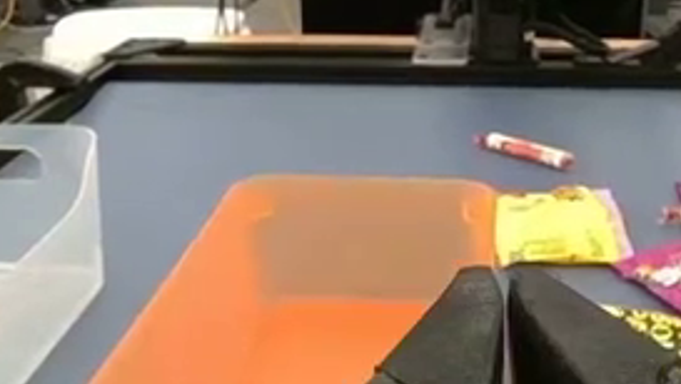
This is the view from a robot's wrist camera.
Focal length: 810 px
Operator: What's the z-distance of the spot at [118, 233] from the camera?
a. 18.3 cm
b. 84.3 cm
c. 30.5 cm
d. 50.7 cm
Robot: d
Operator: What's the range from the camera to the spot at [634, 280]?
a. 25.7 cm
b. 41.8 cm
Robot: b
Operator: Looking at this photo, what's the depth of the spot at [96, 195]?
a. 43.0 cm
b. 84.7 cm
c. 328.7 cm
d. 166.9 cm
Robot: a
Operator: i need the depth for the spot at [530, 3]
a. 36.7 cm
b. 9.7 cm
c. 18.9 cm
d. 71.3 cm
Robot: d
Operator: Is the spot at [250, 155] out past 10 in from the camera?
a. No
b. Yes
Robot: b
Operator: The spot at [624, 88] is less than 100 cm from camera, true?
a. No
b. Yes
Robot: b
